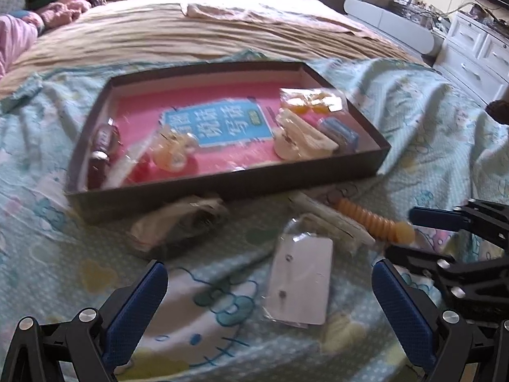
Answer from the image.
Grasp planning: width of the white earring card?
41 millimeters

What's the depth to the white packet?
185 millimeters

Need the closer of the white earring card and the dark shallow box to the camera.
the white earring card

